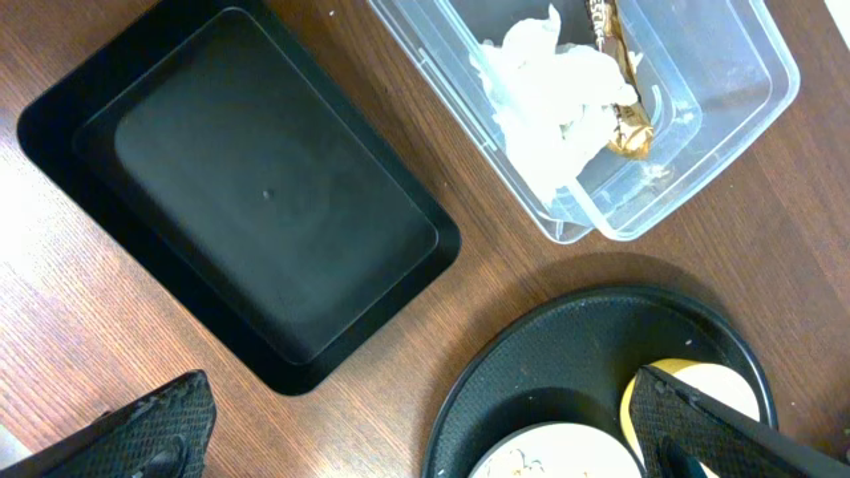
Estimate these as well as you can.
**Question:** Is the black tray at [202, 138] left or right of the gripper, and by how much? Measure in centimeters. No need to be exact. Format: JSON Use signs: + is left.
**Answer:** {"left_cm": 17}

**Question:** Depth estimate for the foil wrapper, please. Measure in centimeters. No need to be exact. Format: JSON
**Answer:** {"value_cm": 37}

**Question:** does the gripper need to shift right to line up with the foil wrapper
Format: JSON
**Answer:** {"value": true}

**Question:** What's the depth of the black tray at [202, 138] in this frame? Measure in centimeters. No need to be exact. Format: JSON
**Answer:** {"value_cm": 33}

